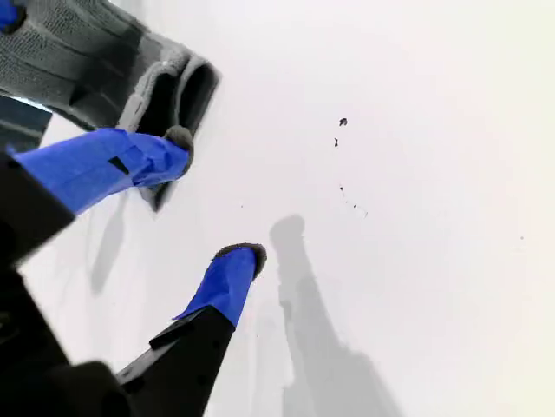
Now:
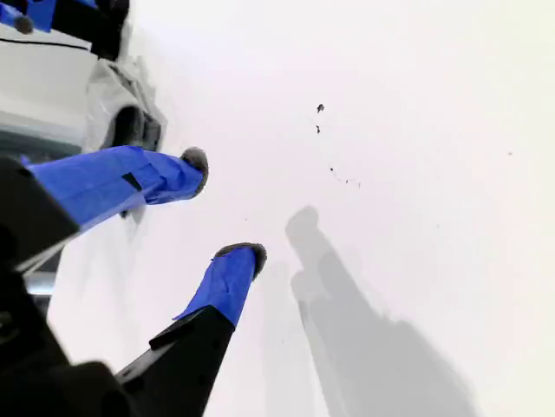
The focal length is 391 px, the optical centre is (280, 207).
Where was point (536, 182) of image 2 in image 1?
[537, 266]
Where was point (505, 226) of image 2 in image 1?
[497, 297]
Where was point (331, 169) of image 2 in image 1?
[341, 189]
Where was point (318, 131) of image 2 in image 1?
[336, 145]
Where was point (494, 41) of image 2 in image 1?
[534, 116]
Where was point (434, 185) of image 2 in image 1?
[440, 236]
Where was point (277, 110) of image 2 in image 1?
[295, 105]
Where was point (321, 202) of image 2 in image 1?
[322, 214]
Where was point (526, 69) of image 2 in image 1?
out of view
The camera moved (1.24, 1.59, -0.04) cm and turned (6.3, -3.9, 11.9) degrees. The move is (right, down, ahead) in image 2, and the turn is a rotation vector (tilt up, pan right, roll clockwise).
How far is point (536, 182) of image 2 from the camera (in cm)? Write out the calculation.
Match in image 1: (537, 266)
Lens distortion: small
Without the rotation = (537, 266) rotated by (-6.3, 3.9, -11.9) degrees = (593, 253)
Parallax in y = 253 − 182 = 71 px
Pixels from centre = 253 − 207 = 46 px
Depth = (focal length × move down − pixels from centre × move ahead) ÷ parallax = (391 × 1.59 − 46 × (-0.04)) ÷ 71 = (621.69 − (-1.84)) ÷ 71 = 623.53 ÷ 71 = 8.8 cm
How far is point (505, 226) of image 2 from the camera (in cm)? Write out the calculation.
Match in image 1: (497, 297)
Lens distortion: small
Without the rotation = (497, 297) rotated by (-6.3, 3.9, -11.9) degrees = (559, 295)
Parallax in y = 295 − 226 = 69 px
Pixels from centre = 295 − 207 = 88 px
Depth = (focal length × move down − pixels from centre × move ahead) ÷ parallax = (391 × 1.59 − 88 × (-0.04)) ÷ 69 = (621.69 − (-3.52)) ÷ 69 = 625.21 ÷ 69 = 9.1 cm
